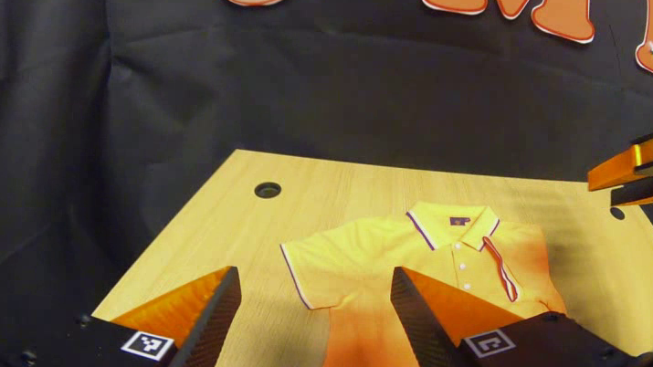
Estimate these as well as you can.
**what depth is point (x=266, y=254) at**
45.8 centimeters

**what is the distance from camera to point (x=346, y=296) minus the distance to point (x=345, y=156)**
-30.3 centimeters

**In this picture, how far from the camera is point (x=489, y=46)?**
43.7 centimeters

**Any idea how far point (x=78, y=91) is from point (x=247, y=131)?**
46.8 centimeters

